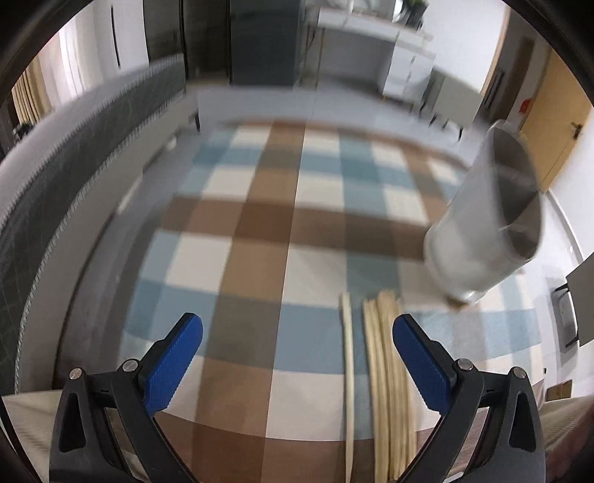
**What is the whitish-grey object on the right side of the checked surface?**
A cup

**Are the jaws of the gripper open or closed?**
The jaws of the gripper are open.

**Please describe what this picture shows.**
A gripper with blue pads is positioned over a table with a brown, blue and white checked surface, on which there are several thin wooden sticks and a whitish-grey cup, with a room containing furniture in the background.

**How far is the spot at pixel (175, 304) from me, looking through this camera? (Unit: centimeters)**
~20.1 cm

